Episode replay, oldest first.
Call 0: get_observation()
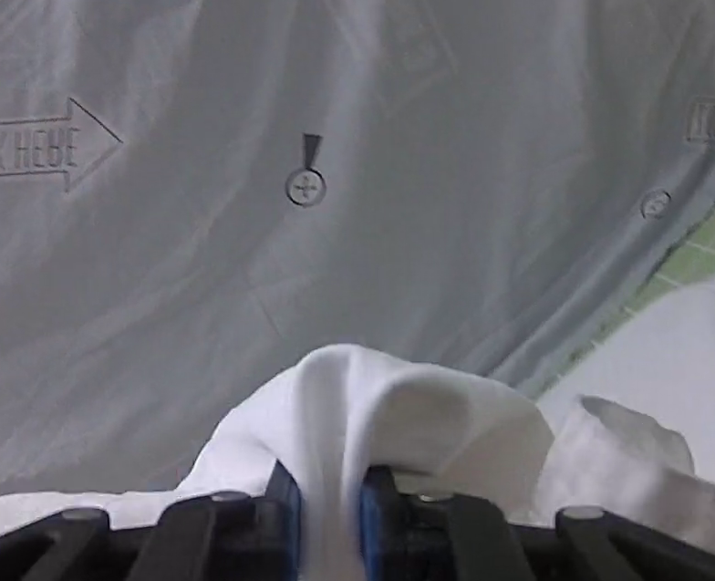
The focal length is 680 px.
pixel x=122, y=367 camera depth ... 496 mm
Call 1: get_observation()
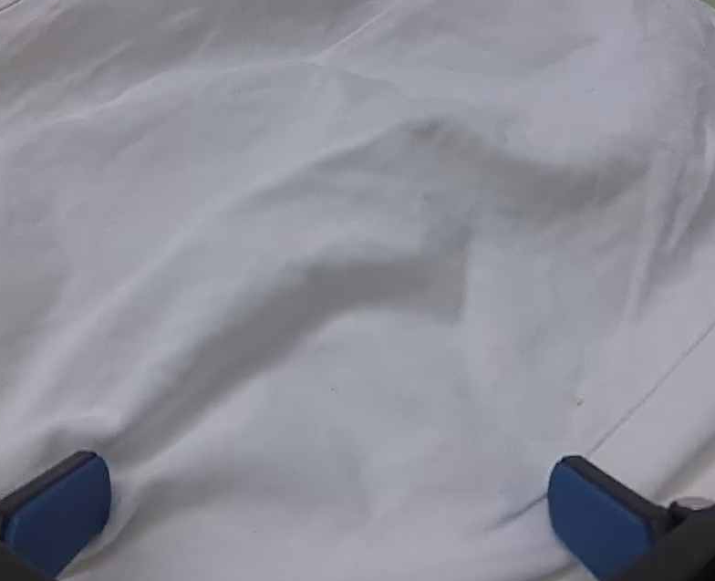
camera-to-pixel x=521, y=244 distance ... 189 mm
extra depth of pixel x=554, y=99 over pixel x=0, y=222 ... 27 mm
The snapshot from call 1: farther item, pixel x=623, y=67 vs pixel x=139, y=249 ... pixel x=623, y=67
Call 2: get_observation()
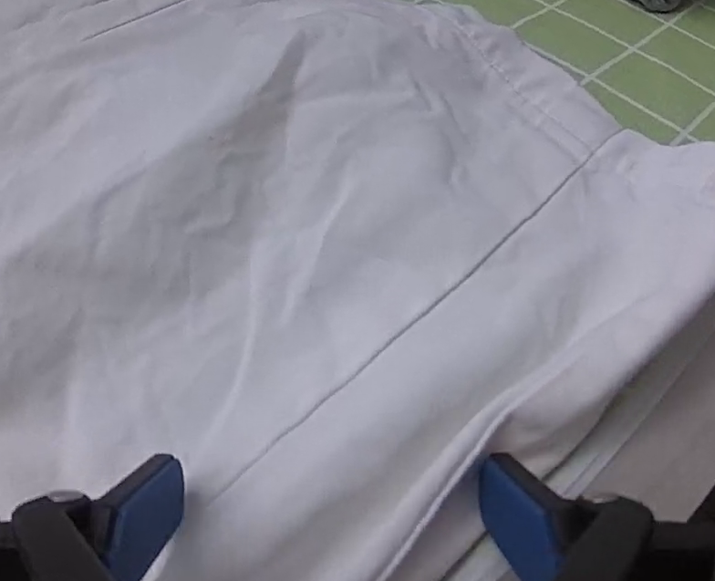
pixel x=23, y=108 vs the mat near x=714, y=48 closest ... pixel x=23, y=108
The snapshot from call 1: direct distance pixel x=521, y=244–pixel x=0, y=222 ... 149 mm
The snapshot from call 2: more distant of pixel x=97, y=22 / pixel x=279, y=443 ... pixel x=97, y=22
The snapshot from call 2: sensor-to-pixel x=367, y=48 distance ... 233 mm
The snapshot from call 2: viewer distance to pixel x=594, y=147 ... 226 mm
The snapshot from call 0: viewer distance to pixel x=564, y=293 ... 556 mm
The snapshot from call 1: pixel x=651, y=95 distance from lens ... 200 mm
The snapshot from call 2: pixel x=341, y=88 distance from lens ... 225 mm
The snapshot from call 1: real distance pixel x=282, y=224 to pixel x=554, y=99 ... 96 mm
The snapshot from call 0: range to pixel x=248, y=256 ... 499 mm
